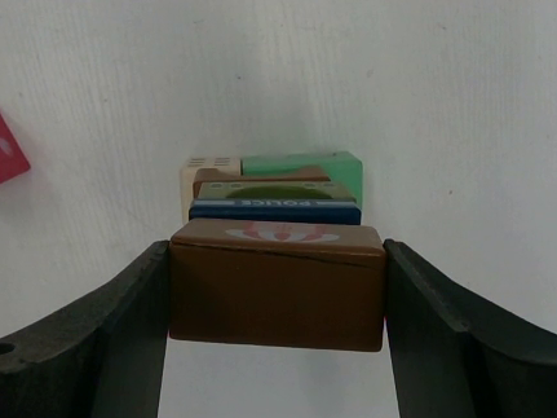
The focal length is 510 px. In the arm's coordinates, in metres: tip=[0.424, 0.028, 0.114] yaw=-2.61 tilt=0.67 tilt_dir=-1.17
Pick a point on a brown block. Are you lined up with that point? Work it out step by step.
Brown block: at (257, 284)
Where the gripper would land, going straight down: (282, 237)
Gap right in the picture ≈ -0.008 m
Gap up in the picture ≈ -0.006 m
Picture right, in the arm's axes = (cos(yaw), sin(yaw)) = (cos(-2.61), sin(-2.61)) = (-0.862, -0.507)
Picture up, in the arm's axes = (-sin(yaw), cos(yaw)) = (0.507, -0.862)
Move = gap right × picture right + gap up × picture up = -0.008 × (-0.862, -0.507) + (-0.006) × (0.507, -0.862) = (0.004, 0.009) m
New position = tip + move = (0.424, 0.028) + (0.004, 0.009) = (0.428, 0.037) m
Length of the move = √(0.004² + 0.009²) = 0.010 m
Lined up (within 0.02 m)? 0.010 < 0.02, so yes
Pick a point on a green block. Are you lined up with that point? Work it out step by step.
Green block: at (341, 165)
Where the gripper would land, going straight down: (282, 237)
Gap right in the picture ≈ 0.039 m
Gap up in the picture ≈ 0.001 m
Picture right, in the arm's axes = (cos(yaw), sin(yaw)) = (cos(-2.61), sin(-2.61)) = (-0.862, -0.507)
Picture up, in the arm's axes = (-sin(yaw), cos(yaw)) = (0.507, -0.862)
Move = gap right × picture right + gap up × picture up = 0.039 × (-0.862, -0.507) + 0.001 × (0.507, -0.862) = (-0.033, -0.021) m
New position = tip + move = (0.424, 0.028) + (-0.033, -0.021) = (0.391, 0.007) m
Length of the move = √((-0.033)² + (-0.021)²) = 0.039 m
Lined up (within 0.02 m)? 0.039 ≥ 0.02, so no
